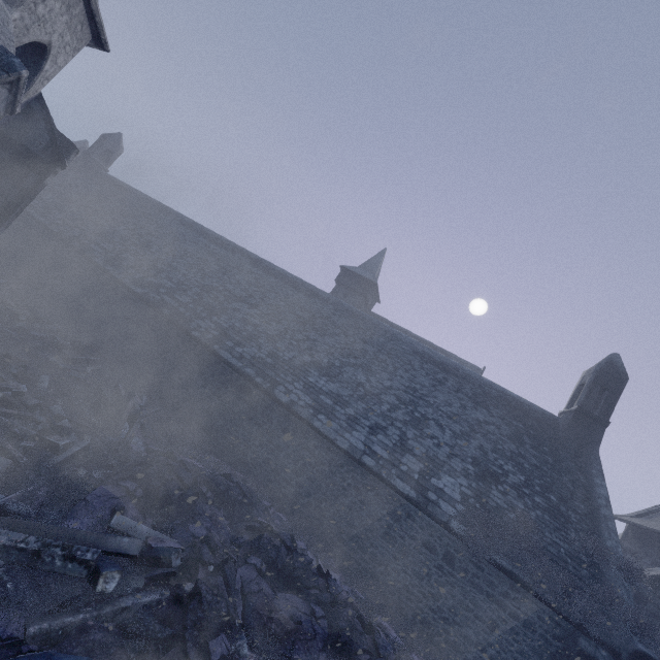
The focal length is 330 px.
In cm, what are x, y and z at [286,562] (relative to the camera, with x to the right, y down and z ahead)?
(-94, 497, 705)

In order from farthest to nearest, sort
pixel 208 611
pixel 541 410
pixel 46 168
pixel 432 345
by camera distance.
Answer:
pixel 432 345
pixel 541 410
pixel 46 168
pixel 208 611

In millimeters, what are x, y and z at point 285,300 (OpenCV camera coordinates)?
(-2513, -1646, 18484)

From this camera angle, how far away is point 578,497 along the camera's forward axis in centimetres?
1152

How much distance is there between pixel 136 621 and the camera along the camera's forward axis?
161 inches

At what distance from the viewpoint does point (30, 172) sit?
24.7ft

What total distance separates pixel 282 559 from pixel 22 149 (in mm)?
10546

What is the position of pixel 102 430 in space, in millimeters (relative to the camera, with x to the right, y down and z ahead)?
(-5251, 2322, 7621)

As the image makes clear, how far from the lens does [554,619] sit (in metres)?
8.35

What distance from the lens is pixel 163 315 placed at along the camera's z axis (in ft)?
47.0

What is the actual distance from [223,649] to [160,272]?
16.7m

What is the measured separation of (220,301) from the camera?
53.8ft

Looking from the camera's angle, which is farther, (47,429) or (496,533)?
(496,533)

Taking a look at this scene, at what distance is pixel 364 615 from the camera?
25.0ft

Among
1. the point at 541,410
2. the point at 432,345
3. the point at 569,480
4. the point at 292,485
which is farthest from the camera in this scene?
the point at 432,345

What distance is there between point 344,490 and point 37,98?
12.7 metres

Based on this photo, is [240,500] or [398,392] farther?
[398,392]

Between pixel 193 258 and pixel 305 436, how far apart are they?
14.1 m

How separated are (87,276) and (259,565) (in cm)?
1644

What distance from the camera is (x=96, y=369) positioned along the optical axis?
11.2 metres

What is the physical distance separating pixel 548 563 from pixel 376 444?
5414 mm

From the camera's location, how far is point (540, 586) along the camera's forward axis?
27.7 ft
